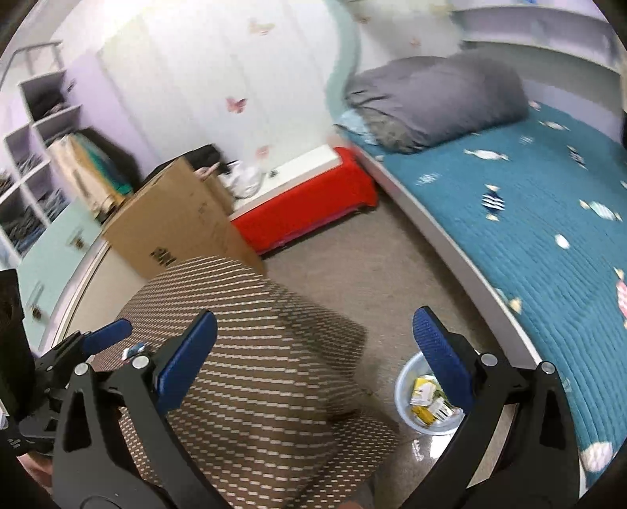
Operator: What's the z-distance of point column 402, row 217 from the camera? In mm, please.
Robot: Estimated at 1274 mm.
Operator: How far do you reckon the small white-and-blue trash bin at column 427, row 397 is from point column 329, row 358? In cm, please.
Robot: Around 49.1 cm.
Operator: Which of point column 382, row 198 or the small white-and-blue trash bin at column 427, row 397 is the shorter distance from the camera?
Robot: That would be the small white-and-blue trash bin at column 427, row 397.
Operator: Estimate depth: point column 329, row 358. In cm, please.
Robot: It's about 36.6 cm away.
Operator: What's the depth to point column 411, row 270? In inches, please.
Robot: It's 40.8 in away.
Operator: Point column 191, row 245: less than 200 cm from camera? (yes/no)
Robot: yes
